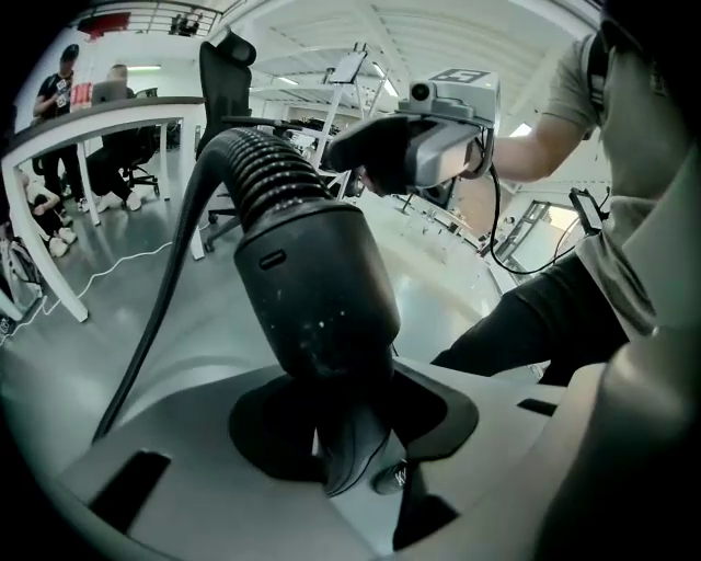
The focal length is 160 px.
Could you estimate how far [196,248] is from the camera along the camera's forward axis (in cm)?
68.2

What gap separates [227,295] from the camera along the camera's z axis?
2.190 feet

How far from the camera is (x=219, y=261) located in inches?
30.69

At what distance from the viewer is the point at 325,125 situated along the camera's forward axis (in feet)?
3.613

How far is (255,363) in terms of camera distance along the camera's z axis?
20.62 inches

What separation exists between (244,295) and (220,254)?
34.5 cm

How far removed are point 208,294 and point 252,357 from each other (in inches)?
14.84

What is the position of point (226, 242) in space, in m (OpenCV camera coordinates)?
(-0.785, -0.211, 0.894)

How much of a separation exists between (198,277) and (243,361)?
0.497m

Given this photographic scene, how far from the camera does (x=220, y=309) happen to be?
608mm

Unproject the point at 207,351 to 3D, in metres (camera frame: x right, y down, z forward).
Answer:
(-0.530, 0.279, 0.471)

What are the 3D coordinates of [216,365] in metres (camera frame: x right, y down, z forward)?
(-0.479, 0.320, 0.454)

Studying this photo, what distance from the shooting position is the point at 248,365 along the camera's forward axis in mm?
506

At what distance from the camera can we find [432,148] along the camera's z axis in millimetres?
75

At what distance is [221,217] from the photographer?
3.492 ft
